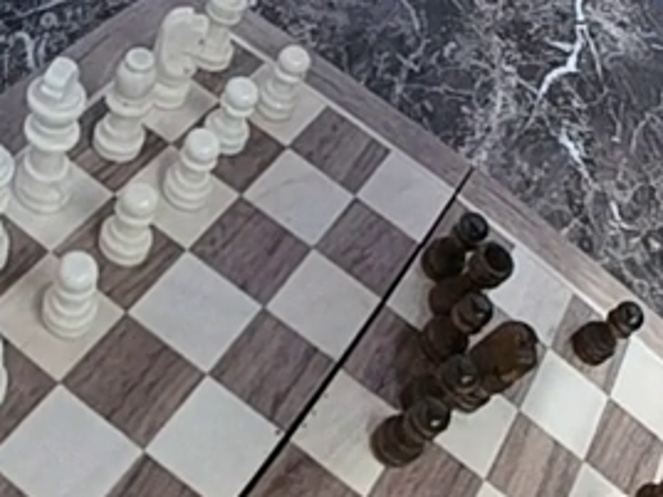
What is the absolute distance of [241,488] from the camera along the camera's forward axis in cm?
22.6

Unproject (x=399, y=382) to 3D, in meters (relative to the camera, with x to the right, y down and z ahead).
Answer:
(0.022, 0.042, 0.264)

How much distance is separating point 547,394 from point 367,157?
107mm

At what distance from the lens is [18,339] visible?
0.733ft

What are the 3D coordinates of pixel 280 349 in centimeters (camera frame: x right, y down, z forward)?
(-1.5, 3.0, 25.5)

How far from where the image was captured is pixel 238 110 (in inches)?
10.77

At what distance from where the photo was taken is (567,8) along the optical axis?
487 millimetres

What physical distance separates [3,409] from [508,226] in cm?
19.7

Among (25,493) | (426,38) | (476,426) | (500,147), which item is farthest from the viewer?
(426,38)

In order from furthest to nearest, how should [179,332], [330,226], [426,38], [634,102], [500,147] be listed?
[634,102]
[426,38]
[500,147]
[330,226]
[179,332]

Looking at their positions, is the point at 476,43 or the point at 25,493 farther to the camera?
the point at 476,43

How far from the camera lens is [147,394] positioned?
230 mm

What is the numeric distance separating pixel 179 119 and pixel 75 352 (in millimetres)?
98

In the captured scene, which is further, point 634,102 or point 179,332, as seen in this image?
point 634,102

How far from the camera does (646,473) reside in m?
0.285

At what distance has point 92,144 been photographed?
270 millimetres

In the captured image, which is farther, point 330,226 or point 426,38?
point 426,38

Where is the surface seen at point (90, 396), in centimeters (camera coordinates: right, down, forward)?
(-6.5, 4.1, 22.3)

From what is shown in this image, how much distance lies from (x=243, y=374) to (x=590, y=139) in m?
0.253

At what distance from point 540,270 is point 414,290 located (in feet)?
0.195

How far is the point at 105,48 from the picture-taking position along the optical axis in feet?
0.976

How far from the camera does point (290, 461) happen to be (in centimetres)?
23.6

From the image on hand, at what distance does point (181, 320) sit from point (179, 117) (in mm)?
81
